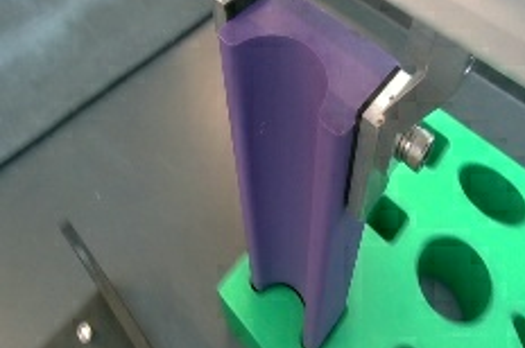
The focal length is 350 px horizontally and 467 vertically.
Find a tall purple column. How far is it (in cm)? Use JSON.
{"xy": [299, 80], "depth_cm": 13.2}
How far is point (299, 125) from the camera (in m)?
0.145
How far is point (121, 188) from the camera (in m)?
0.346
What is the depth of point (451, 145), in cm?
29.8
